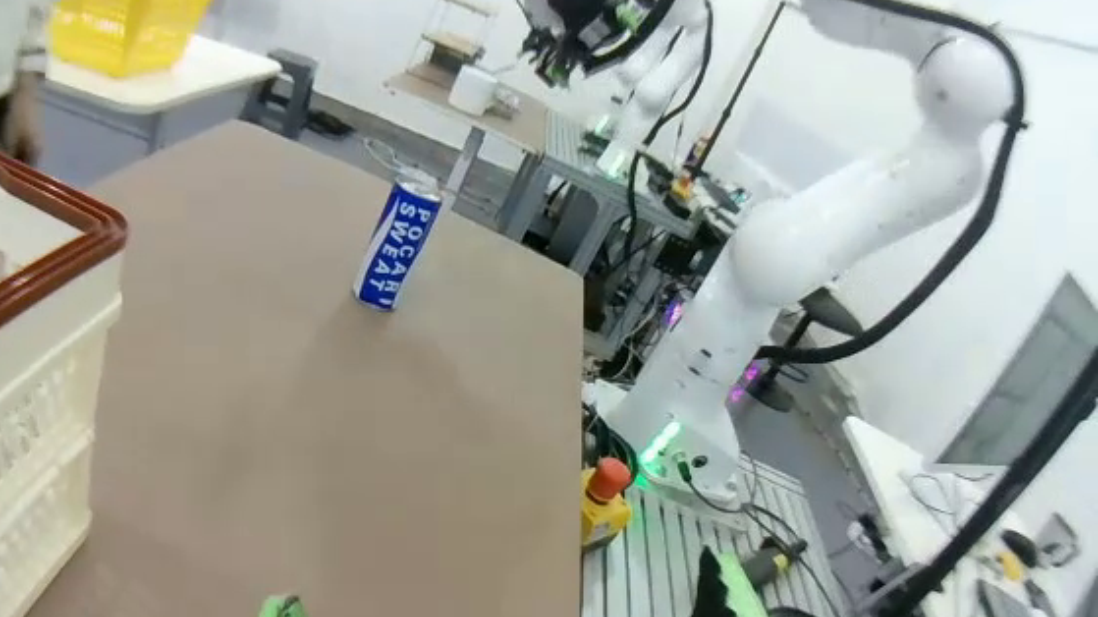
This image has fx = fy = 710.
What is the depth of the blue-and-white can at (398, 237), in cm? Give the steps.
Real size: about 14.6 cm
Endpoints: (368, 305), (426, 176)
Size in the image = sqrt((426 - 368)^2 + (305 - 176)^2) = 141 px
Distance from the camera = focal length * real size / size in the image = 710 * 14.6 / 141 = 73.5 cm
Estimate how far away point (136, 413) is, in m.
0.473
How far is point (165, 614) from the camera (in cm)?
36.6
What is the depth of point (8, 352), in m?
0.223
